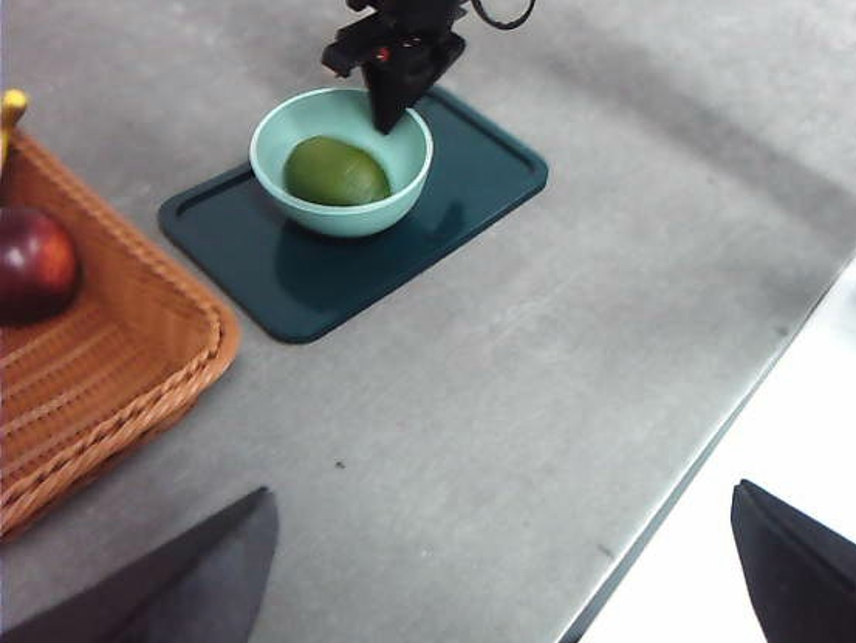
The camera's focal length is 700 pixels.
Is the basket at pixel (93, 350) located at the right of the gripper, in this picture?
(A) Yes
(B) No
B

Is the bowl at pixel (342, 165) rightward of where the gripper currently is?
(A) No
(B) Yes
A

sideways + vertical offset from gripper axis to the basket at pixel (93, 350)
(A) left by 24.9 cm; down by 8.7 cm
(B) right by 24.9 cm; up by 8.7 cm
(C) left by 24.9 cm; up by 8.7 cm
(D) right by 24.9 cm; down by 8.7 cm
A

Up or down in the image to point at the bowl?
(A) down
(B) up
B

